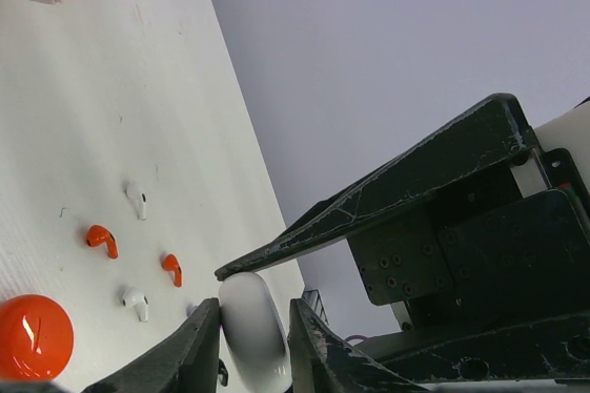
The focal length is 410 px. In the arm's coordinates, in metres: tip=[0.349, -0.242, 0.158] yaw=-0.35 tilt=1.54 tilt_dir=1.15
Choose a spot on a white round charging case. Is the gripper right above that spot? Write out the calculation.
White round charging case: pixel (256, 352)
Spot straight below the gripper: (6, 361)
Gap right in the picture ≈ 0.002 m
Gap up in the picture ≈ -0.017 m, after correcting for the viewing angle (in raw pixels, the point is above the landing spot)
Picture right, in the arm's axes = (cos(yaw), sin(yaw)) = (cos(-0.35), sin(-0.35)) = (0.939, -0.343)
Picture up, in the arm's axes = (-sin(yaw), cos(yaw)) = (0.343, 0.939)
Move = gap right × picture right + gap up × picture up = 0.002 × (0.939, -0.343) + (-0.017) × (0.343, 0.939) = (-0.004, -0.017) m
New position = tip + move = (0.349, -0.242) + (-0.004, -0.017) = (0.345, -0.259) m
Length of the move = √((-0.004)² + (-0.017)²) = 0.017 m
Lined up (within 0.02 m)? 0.017 < 0.02, so yes
